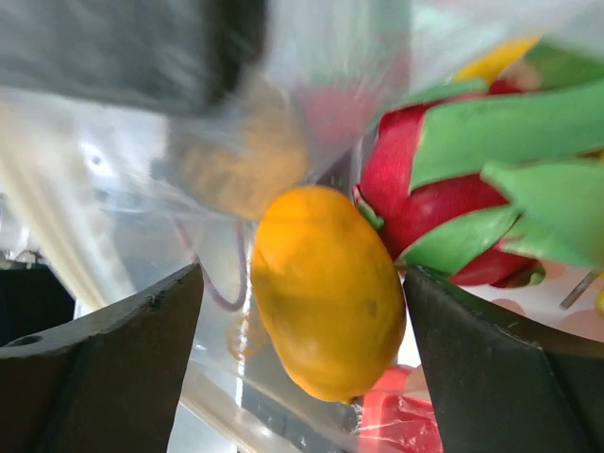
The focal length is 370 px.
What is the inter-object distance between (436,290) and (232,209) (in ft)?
0.567

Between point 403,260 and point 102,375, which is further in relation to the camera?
point 403,260

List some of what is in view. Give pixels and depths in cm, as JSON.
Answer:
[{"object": "dragon fruit", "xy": [472, 179], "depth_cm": 12.6}, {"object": "yellow-orange mango", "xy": [326, 293], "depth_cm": 13.6}]

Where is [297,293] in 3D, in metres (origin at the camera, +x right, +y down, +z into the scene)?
(-0.002, 0.026, 0.139)

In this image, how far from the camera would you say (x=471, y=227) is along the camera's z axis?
0.403 ft

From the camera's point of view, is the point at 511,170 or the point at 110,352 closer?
the point at 110,352

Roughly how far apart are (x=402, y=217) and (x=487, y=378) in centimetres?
6.9

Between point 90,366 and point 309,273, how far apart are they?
79 mm

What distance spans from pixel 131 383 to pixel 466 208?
0.114m

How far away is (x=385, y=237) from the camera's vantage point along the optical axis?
0.149 m

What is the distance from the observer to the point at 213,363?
0.396m

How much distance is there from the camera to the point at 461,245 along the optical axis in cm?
12.6

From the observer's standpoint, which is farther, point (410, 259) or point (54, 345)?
point (410, 259)

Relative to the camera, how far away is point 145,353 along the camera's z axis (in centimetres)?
9.9

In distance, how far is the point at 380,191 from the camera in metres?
0.147

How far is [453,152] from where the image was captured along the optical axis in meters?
0.125

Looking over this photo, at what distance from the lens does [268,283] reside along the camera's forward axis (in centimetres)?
14.6

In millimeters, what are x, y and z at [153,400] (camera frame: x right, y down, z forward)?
(-42, 49, 104)
